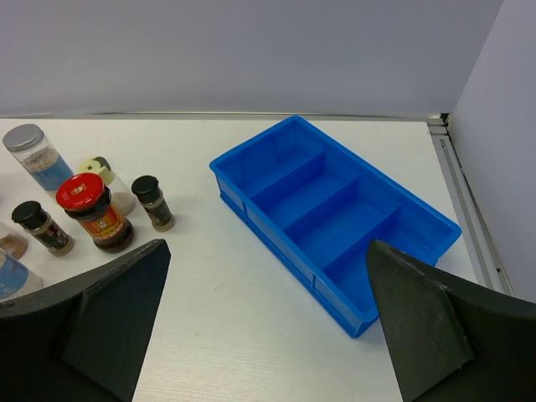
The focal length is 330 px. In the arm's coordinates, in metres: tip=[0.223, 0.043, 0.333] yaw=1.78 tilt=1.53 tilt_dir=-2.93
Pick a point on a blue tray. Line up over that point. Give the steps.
Blue tray: at (347, 205)
Where the gripper would land: (285, 383)
Offset right in the picture ≈ 0.116 m
Offset up in the picture ≈ 0.273 m
Picture right, in the arm's axes = (cos(yaw), sin(yaw)) = (cos(1.78), sin(1.78)) = (-0.208, 0.978)
Picture up, in the arm's axes = (-sin(yaw), cos(yaw)) = (-0.978, -0.208)
Move = offset right × picture right + offset up × picture up = 0.116 × (-0.208, 0.978) + 0.273 × (-0.978, -0.208) = (-0.291, 0.057) m
Goal = tip + move = (0.223, 0.043) + (-0.291, 0.057) = (-0.068, 0.100) m
Distance to move = √((-0.291)² + 0.057²) = 0.297 m
Lined up before the move (within 0.02 m)? 0.297 ≥ 0.02, so no
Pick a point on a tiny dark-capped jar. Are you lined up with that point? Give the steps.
Tiny dark-capped jar: at (146, 188)
Where the gripper would land: (285, 383)
Offset right in the picture ≈ -0.200 m
Offset up in the picture ≈ 0.247 m
Picture right, in the arm's axes = (cos(yaw), sin(yaw)) = (cos(1.78), sin(1.78)) = (-0.208, 0.978)
Picture up, in the arm's axes = (-sin(yaw), cos(yaw)) = (-0.978, -0.208)
Move = offset right × picture right + offset up × picture up = -0.200 × (-0.208, 0.978) + 0.247 × (-0.978, -0.208) = (-0.200, -0.247) m
Goal = tip + move = (0.223, 0.043) + (-0.200, -0.247) = (0.023, -0.204) m
Distance to move = √((-0.200)² + (-0.247)²) = 0.318 m
Lined up (within 0.02 m)? 0.318 ≥ 0.02, so no
